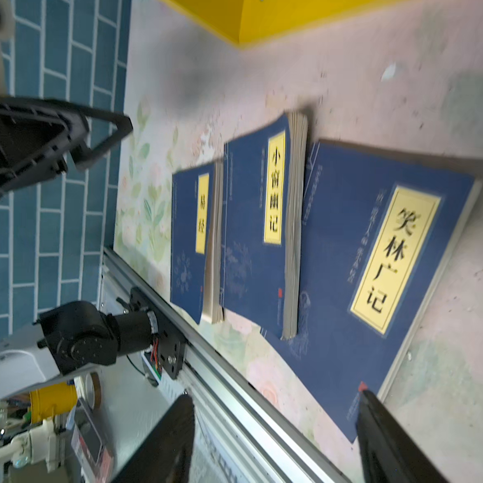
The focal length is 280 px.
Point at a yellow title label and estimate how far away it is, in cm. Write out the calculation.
Pixel: (413, 206)
Opposite edges: (367, 323), (419, 191)
Size in the image = √((419 − 367)² + (323 − 191)²) = 142 px
Real size ≈ 9.2 cm
Depth = focal length × real size / size in the image = 280 × 9.2 / 142 = 18.1 cm
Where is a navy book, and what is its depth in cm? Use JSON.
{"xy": [191, 223], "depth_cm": 37.9}
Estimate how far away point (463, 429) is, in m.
0.178
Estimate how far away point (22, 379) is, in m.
0.330
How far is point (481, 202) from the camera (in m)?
0.171
